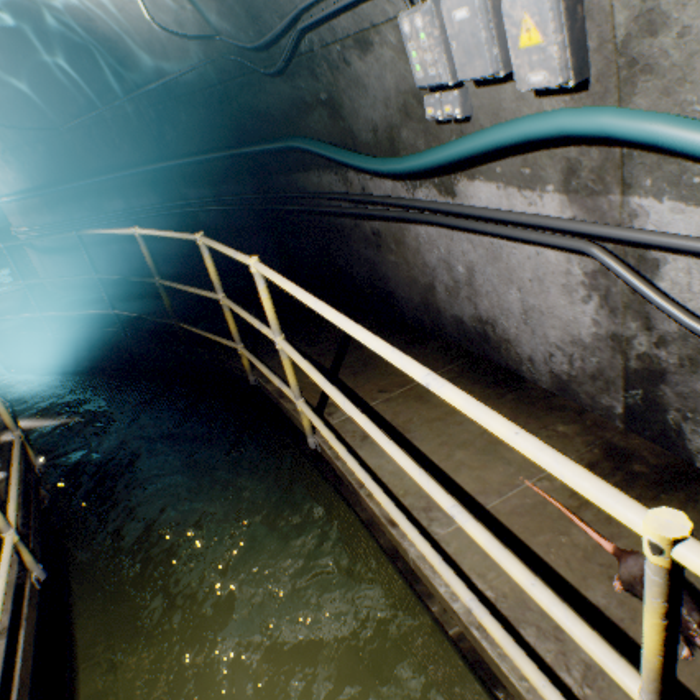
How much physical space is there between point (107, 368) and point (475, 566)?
6.35m

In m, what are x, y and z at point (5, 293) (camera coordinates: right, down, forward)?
(-6.51, -1.07, 9.91)

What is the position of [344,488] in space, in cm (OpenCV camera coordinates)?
(-5, 107, 402)

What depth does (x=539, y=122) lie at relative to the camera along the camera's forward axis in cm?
236

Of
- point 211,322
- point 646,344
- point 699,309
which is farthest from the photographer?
point 211,322

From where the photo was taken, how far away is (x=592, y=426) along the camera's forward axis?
9.74 feet

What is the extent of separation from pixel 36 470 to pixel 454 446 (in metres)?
3.18

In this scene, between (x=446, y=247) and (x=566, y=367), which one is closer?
(x=566, y=367)

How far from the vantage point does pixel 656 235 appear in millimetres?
2156

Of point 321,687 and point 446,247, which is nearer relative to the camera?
point 321,687

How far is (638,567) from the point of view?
6.39 ft

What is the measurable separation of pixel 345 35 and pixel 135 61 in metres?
3.13

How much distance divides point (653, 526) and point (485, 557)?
64.4 inches

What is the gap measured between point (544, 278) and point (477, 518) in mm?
1379

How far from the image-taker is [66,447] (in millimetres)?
6190

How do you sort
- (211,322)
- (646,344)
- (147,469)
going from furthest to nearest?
(211,322), (147,469), (646,344)

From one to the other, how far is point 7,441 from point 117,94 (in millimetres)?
4087

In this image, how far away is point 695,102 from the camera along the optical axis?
6.17 feet

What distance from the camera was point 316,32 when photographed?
12.4 feet

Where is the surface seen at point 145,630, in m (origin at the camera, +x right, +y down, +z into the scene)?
(-1.43, 1.96, 3.65)

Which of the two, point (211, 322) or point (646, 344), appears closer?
point (646, 344)

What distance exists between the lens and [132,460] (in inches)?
221

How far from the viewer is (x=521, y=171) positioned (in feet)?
9.16
